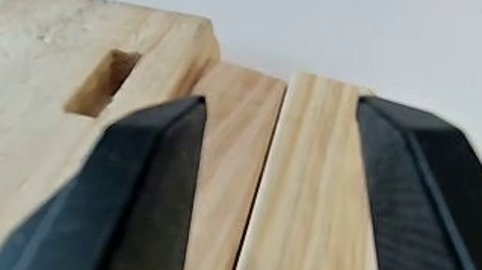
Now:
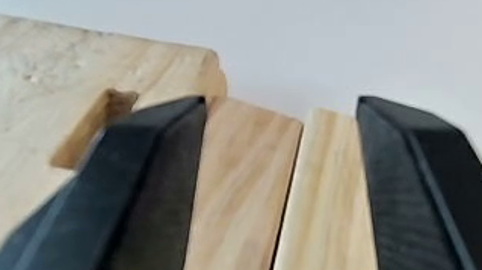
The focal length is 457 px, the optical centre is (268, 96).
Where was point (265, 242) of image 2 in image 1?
[249, 177]
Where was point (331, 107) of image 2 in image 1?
[313, 72]
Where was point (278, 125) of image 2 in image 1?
[265, 85]
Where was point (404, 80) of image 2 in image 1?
[381, 51]
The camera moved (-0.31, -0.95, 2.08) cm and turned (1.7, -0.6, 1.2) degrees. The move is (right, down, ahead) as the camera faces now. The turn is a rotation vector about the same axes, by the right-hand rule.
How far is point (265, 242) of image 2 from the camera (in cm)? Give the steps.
Match in image 1: (249, 177)
Lens distortion: small
With the camera's turn undone = (249, 177) rotated by (-1.7, 0.6, -1.2) degrees = (256, 191)
Shift in y = 191 − 242 = -51 px
Pixels from centre = 191 − 96 = 95 px
Depth = (focal length × move down − pixels from centre × move ahead) ÷ shift = (457 × (-0.95) − 95 × 2.08) ÷ (-51) = (-434.15 − 197.6) ÷ (-51) = -631.75 ÷ (-51) = 12.4 cm
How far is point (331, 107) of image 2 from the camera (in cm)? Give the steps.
Match in image 1: (313, 72)
Lens distortion: small
With the camera's turn undone = (313, 72) rotated by (-1.7, 0.6, -1.2) degrees = (317, 85)
Shift in y = 85 − 107 = -22 px
Pixels from centre = 85 − 96 = -11 px
Depth = (focal length × move down − pixels from centre × move ahead) ÷ shift = (457 × (-0.95) − (-11) × 2.08) ÷ (-22) = (-434.15 − (-22.88)) ÷ (-22) = -411.27 ÷ (-22) = 18.7 cm
